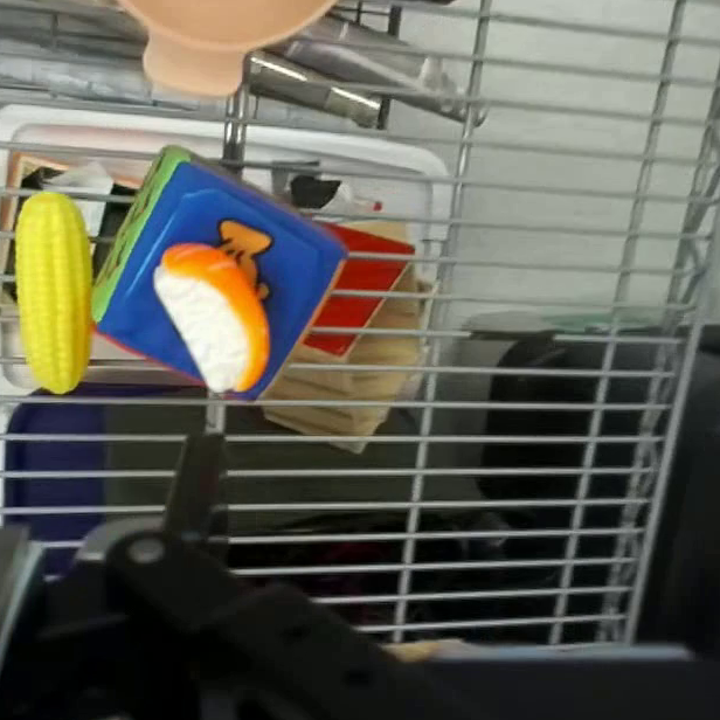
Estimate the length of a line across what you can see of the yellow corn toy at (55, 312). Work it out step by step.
Physical size ≈ 8.8 cm
Edges: (48, 193), (61, 393)
Size in the image = √((61 - 48)² + (393 - 193)²) = 200 px
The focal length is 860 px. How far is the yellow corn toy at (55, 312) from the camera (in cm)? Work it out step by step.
Depth = focal length · physical size / size in the image = 860 · 8.8 / 200 = 37.8 cm
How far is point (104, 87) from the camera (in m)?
0.854
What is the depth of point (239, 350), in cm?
30.9
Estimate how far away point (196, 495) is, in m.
0.135
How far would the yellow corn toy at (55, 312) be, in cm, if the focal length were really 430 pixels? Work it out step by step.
Depth = focal length · physical size / size in the image = 430 · 8.8 / 200 = 18.9 cm
